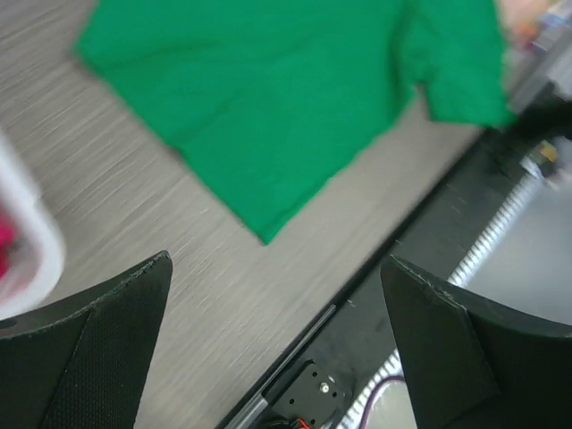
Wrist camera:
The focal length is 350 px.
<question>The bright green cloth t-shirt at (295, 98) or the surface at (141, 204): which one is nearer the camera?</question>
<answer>The surface at (141, 204)</answer>
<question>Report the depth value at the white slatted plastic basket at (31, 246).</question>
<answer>9.6 inches</answer>
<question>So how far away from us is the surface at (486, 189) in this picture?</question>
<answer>21.2 inches</answer>
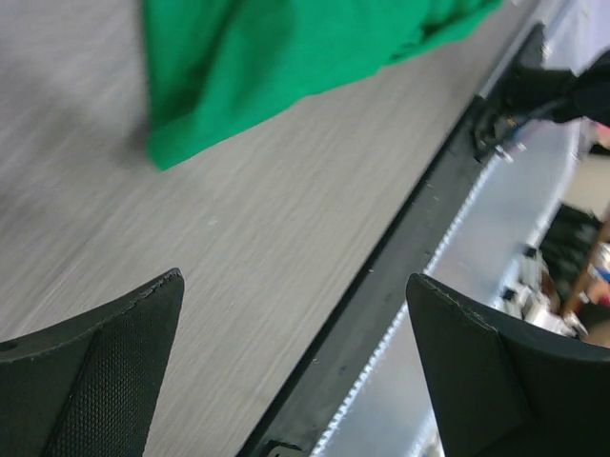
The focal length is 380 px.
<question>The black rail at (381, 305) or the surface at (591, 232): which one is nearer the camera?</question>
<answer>The black rail at (381, 305)</answer>
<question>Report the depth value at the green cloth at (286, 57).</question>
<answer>7.6 inches</answer>
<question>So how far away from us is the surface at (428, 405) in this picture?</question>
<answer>27.2 inches</answer>
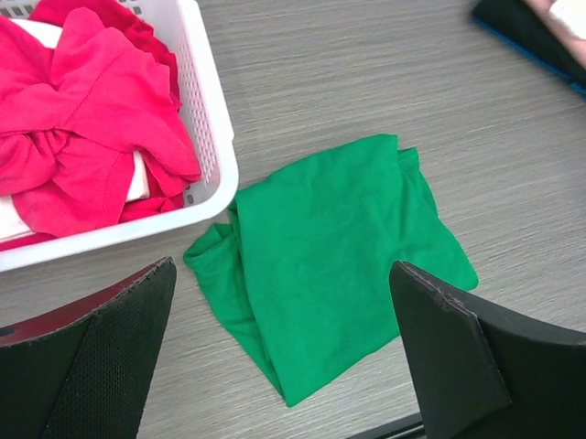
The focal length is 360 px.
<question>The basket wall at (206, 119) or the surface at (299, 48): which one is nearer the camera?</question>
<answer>The basket wall at (206, 119)</answer>
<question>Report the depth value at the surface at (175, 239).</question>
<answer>14.6 inches</answer>
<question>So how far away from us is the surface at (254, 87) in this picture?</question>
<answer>16.8 inches</answer>
